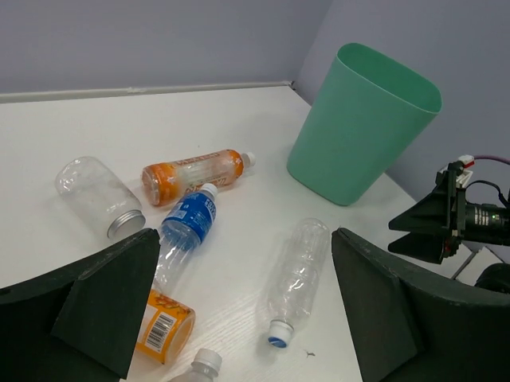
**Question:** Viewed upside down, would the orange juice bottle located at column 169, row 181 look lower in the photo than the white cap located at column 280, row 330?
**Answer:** yes

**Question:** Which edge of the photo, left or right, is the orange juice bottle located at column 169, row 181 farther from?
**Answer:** right

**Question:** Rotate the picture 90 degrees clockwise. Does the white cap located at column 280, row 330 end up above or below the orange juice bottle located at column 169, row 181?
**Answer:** below

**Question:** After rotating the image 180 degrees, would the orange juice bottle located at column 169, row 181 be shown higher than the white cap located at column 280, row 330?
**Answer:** no

